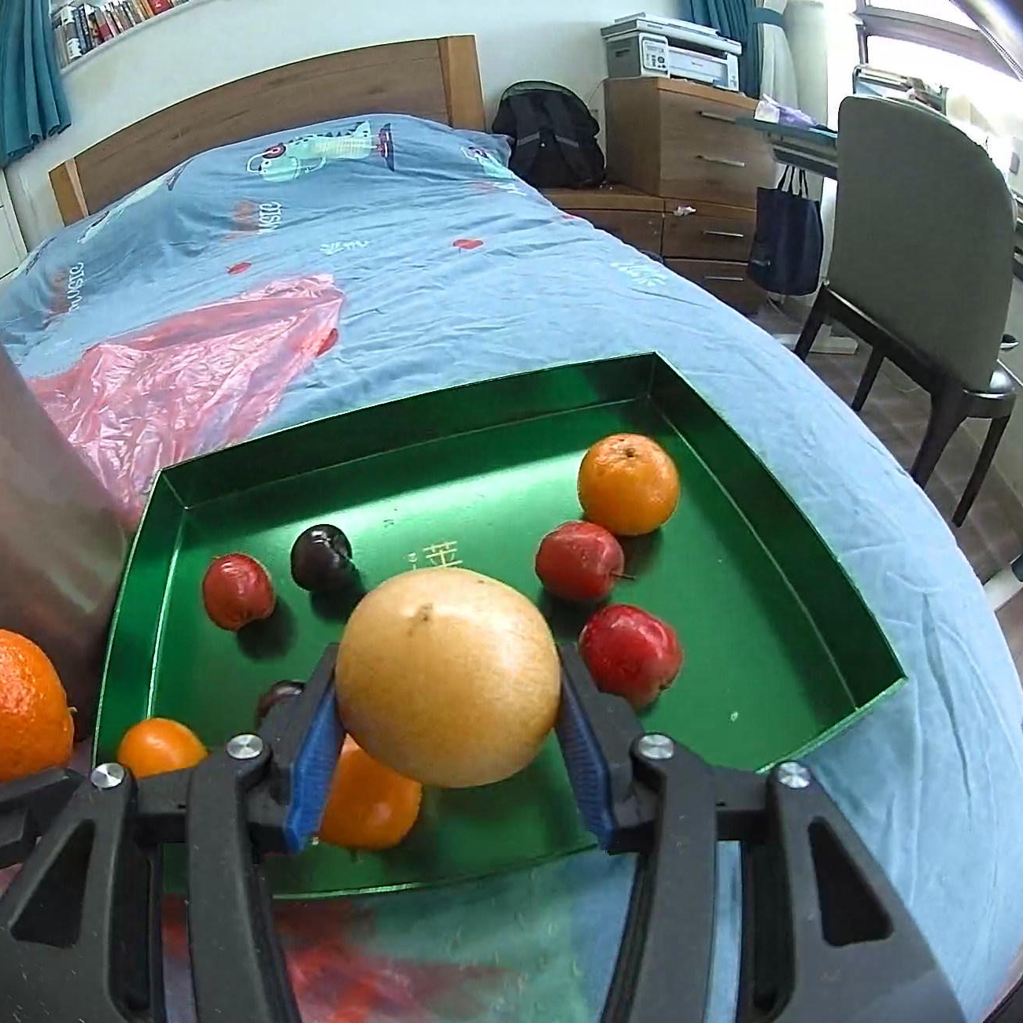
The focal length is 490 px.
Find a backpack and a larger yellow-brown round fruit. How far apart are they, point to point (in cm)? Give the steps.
Backpack: pixel (552, 133), depth ~ 110.9 cm
Larger yellow-brown round fruit: pixel (448, 666), depth ~ 8.9 cm
Gap across the image ~ 129.6 cm
Depth gap = 110.9 - 8.9 = 102.0 cm
Distance = sqrt(gap across the image**2 + depth gap**2) = sqrt(129.6**2 + 102.0**2) = 164.9 cm
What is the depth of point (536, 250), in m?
0.52
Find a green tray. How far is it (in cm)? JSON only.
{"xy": [456, 474], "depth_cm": 24.7}
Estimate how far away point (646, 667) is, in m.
0.14
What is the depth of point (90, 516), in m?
0.18
